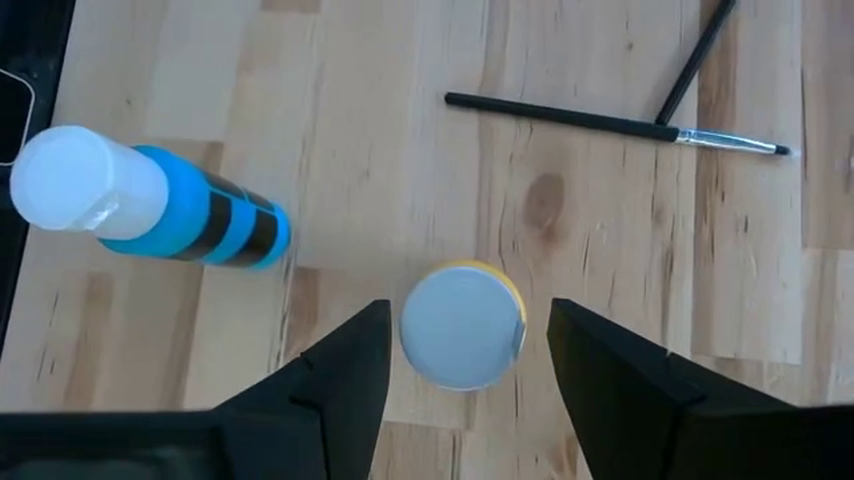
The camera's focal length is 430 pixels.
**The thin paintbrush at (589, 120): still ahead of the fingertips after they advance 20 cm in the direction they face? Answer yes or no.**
no

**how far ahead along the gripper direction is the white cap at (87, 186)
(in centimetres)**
0.7 cm along the approach axis.

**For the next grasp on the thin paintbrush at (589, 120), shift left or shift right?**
Right, I think.

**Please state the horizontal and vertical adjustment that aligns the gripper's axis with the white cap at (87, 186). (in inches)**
Shift 3.8 in to the left and 1.2 in up.

